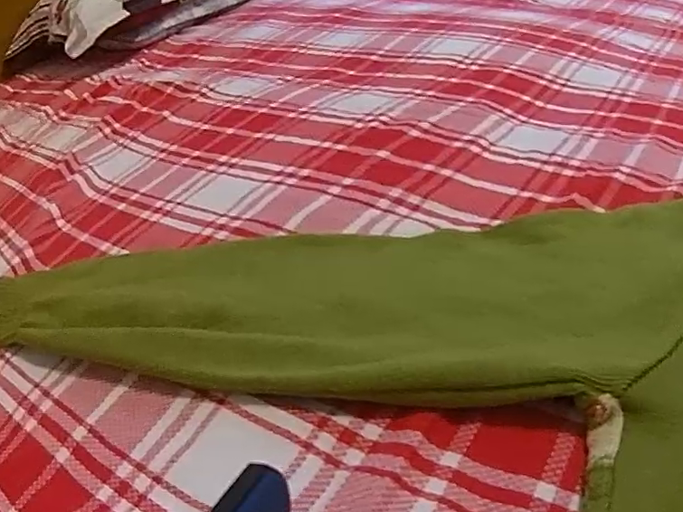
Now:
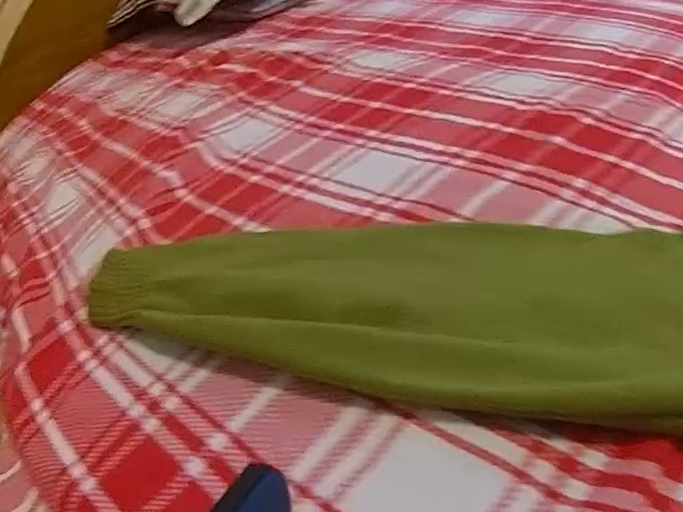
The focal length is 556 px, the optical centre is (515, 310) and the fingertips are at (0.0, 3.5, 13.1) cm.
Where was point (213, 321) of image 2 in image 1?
[78, 333]
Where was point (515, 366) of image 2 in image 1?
[303, 355]
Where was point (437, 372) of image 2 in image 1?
[243, 363]
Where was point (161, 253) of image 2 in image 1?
[39, 279]
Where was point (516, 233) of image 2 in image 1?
[327, 243]
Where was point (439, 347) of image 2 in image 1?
[246, 343]
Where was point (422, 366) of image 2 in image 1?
[232, 359]
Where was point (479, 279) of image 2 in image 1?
[290, 284]
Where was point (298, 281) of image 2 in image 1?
[145, 295]
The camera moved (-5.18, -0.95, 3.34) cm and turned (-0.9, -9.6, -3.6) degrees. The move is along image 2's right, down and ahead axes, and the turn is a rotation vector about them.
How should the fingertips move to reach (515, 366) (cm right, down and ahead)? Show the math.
Same point in image 1: (303, 355)
Lens distortion: too large to triangulate
Depth ≈ 20.5 cm
Right of the camera = (x - centre x) * depth / focal length = (515 - 515) * 20.5 / 556 = 0.0 cm
Down from the camera = (y - centre y) * depth / focal length = (366 - 310) * 20.5 / 556 = 2.1 cm
From the fingertips = (right, down, depth) - fingertips = (0.0, 2.1, 20.5) - (0.0, 3.5, 13.1) = (0.0, -1.4, 7.4) cm
Is that point where the fingertips would close? no
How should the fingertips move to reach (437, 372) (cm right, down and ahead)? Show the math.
Same point in image 1: (243, 363)
Lens distortion: too large to triangulate
Depth ≈ 20.2 cm
Right of the camera = (x - centre x) * depth / focal length = (437 - 515) * 20.2 / 556 = -2.8 cm
Down from the camera = (y - centre y) * depth / focal length = (372 - 310) * 20.2 / 556 = 2.3 cm
From the fingertips = (right, down, depth) - fingertips = (-2.8, 2.3, 20.2) - (0.0, 3.5, 13.1) = (-2.8, -1.2, 7.1) cm
Is that point where the fingertips would close? no
